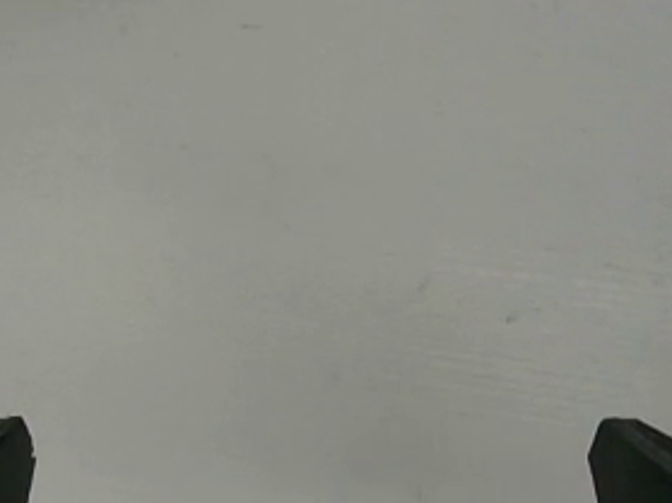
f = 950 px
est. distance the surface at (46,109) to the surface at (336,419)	202 millimeters
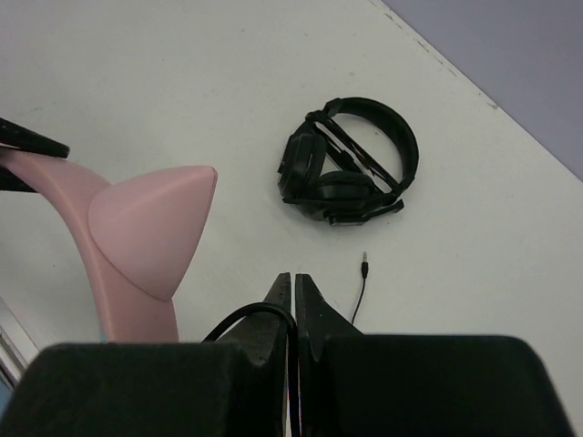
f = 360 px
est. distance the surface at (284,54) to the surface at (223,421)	582 millimeters
